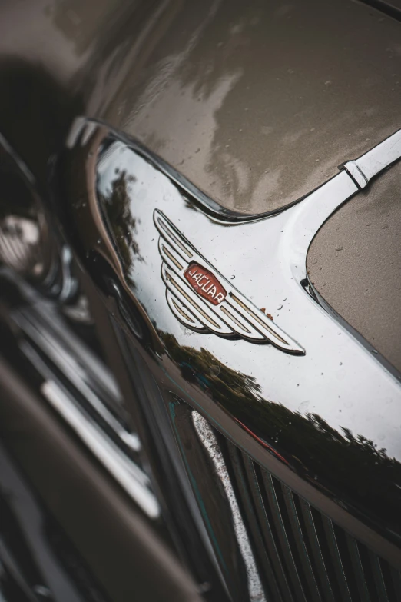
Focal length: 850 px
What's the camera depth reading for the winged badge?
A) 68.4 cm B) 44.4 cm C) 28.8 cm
B
